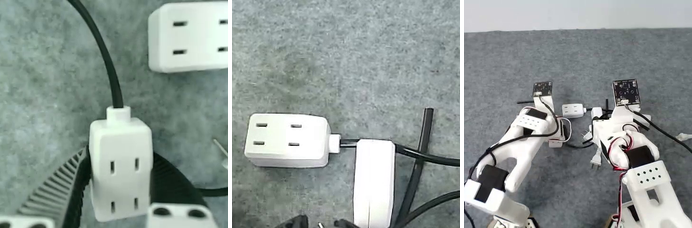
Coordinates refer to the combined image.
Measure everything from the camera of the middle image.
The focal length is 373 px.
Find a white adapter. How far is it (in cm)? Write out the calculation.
Pixel: (374, 181)
Endpoints: (354, 186), (394, 188)
Apparent size = √((394 − 354)² + (188 − 186)²) = 40 px
Physical size ≈ 2.1 cm
Depth = focal length × physical size / apparent size = 373 × 2.1 / 40 = 19.6 cm
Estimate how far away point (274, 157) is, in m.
0.222
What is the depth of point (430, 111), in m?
0.235
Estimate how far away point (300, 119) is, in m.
0.226
